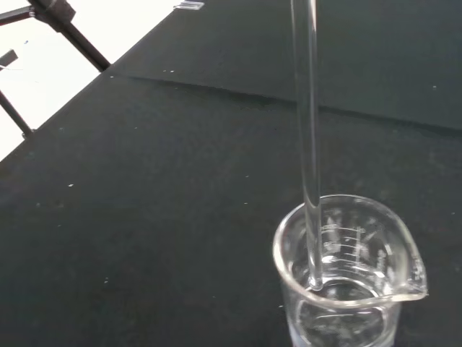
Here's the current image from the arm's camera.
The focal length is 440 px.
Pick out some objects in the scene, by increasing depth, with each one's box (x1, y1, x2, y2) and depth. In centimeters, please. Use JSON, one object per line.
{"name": "clear glass beaker", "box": [273, 195, 427, 347], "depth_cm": 26.2}
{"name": "black metal stand", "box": [0, 91, 33, 137], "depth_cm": 106.9}

